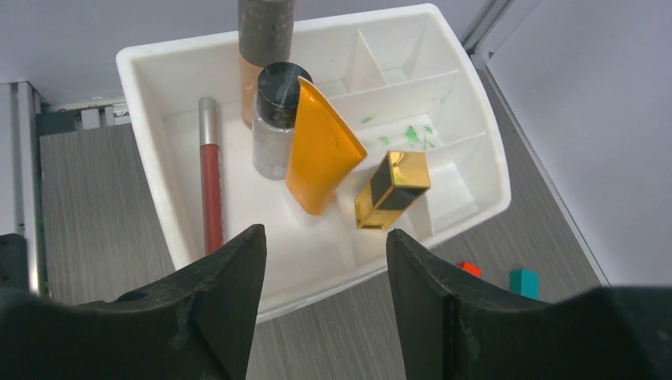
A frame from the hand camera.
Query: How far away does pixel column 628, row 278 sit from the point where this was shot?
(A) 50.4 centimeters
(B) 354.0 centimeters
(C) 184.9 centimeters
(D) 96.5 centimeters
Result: A
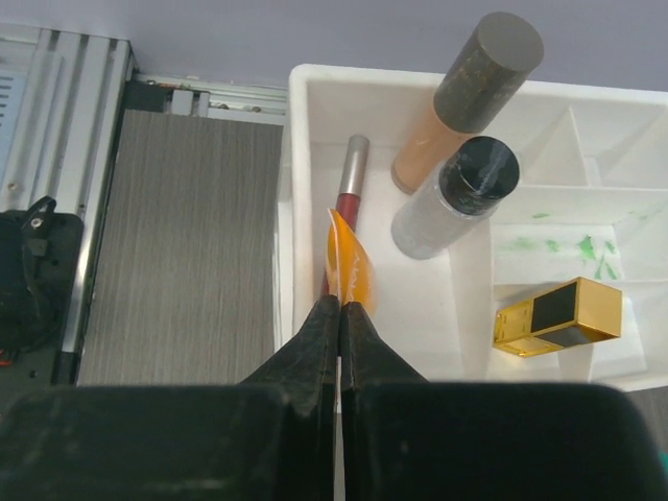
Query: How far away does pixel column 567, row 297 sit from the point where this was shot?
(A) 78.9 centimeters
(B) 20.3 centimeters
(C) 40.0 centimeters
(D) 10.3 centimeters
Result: B
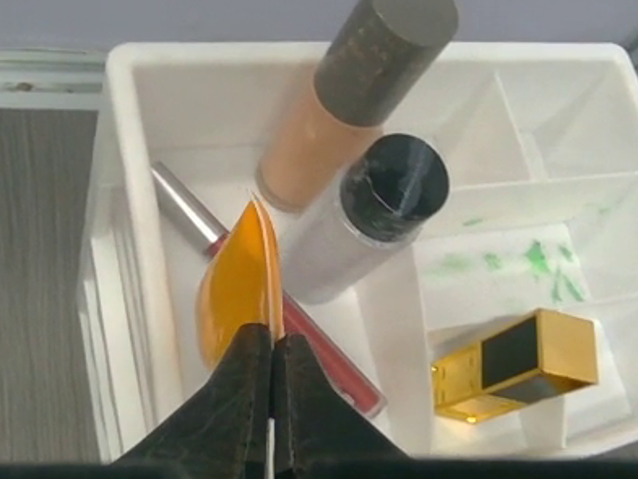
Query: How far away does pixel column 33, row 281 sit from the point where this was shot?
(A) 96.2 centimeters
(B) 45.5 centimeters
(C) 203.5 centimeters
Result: B
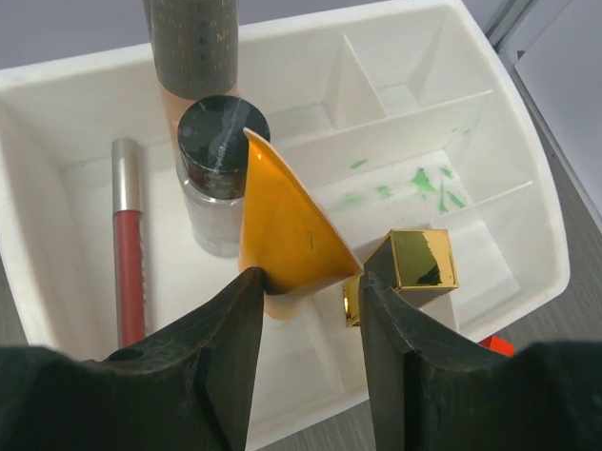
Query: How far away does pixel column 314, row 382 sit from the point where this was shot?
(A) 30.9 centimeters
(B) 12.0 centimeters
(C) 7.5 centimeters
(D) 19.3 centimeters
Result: D
